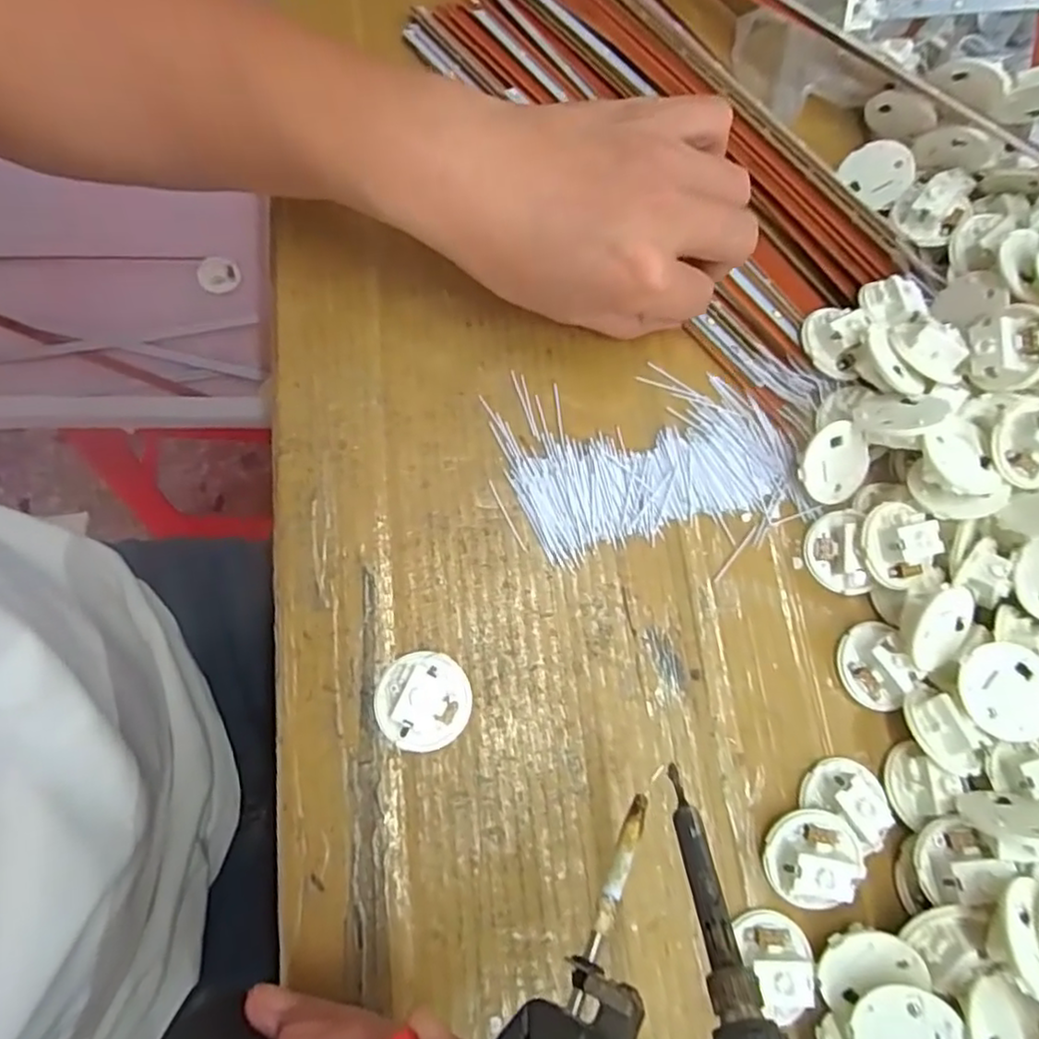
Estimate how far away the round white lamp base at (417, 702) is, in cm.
26.6
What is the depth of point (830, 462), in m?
0.30
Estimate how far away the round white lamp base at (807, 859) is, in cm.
26.2
